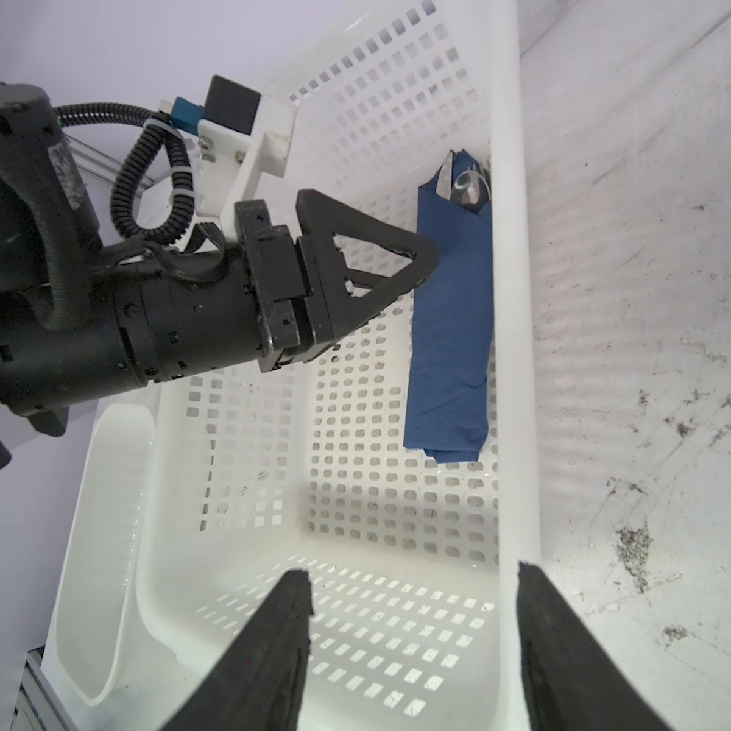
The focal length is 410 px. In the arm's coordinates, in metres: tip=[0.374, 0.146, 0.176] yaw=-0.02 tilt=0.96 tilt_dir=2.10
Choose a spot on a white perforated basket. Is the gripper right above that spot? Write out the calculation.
White perforated basket: at (289, 480)
Where the gripper would land: (507, 555)
Offset right in the image ≈ -0.229 m
Offset up in the image ≈ 0.027 m
Image right, in the arm's axes = (cos(yaw), sin(yaw)) = (cos(-0.02), sin(-0.02)) = (1.000, -0.020)
Image up, in the arm's axes = (-sin(yaw), cos(yaw)) = (0.020, 1.000)
Move = offset right × image right + offset up × image up = -0.229 × (1.000, -0.020) + 0.027 × (0.020, 1.000) = (-0.228, 0.032) m
Goal = tip + move = (0.374, 0.146) + (-0.228, 0.032) = (0.146, 0.178) m
Length of the move = √((-0.228)² + 0.032²) = 0.230 m
Lined up (within 0.02 m)? 0.230 ≥ 0.02, so no
